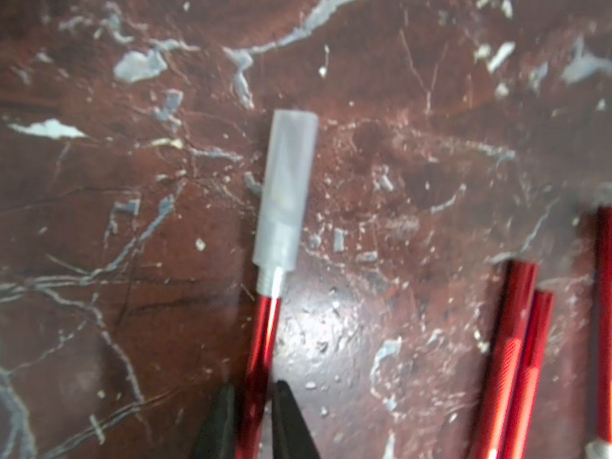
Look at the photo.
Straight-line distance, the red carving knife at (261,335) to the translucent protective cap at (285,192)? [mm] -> 40
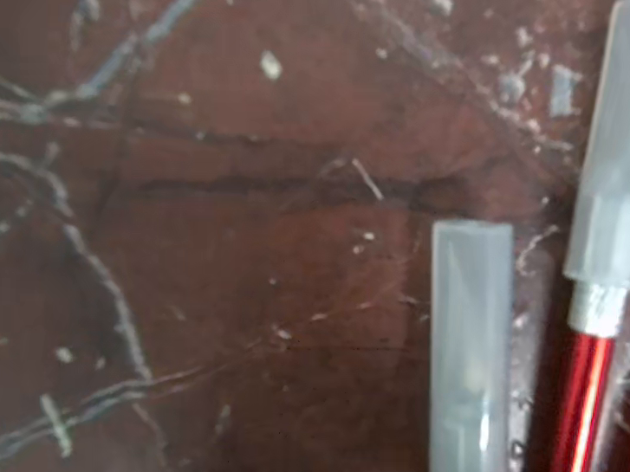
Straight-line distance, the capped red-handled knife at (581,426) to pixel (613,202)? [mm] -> 34
